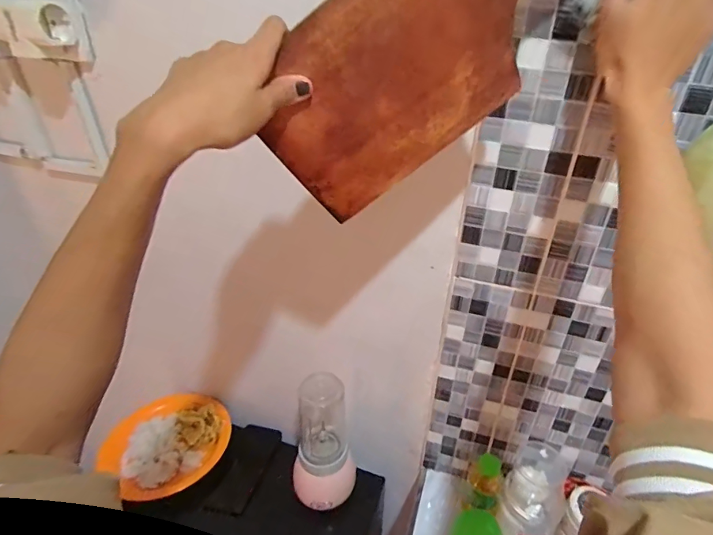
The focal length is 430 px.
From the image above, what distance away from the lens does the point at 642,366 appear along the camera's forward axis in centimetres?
24.8

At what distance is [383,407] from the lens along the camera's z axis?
2.344 ft

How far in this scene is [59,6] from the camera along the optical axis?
1.758 ft

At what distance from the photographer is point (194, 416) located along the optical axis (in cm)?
82.3

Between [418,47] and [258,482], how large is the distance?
712 millimetres

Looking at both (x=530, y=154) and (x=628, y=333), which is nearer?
(x=628, y=333)

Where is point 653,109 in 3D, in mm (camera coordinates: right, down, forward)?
(229, -122, 312)

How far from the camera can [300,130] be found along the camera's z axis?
35.8 centimetres

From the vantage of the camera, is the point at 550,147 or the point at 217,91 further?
the point at 550,147

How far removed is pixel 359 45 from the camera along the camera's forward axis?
13.00 inches

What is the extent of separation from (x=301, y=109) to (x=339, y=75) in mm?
41

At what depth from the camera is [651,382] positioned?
24.2 cm

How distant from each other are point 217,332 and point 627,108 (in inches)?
26.26

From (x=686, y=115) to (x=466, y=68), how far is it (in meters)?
0.22

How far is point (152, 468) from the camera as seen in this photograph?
75.8 centimetres

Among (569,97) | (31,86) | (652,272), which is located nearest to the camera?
(652,272)

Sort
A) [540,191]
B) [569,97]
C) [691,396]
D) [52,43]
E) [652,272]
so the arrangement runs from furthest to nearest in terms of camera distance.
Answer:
[52,43]
[540,191]
[569,97]
[652,272]
[691,396]

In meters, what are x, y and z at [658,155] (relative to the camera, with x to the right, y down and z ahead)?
(0.217, -0.080, 0.291)

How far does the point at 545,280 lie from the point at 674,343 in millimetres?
267

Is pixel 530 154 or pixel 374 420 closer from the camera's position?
pixel 530 154

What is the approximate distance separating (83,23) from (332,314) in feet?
1.59

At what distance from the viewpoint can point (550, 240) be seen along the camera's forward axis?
1.559 feet

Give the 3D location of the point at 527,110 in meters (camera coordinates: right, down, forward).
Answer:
(0.172, -0.157, 0.418)
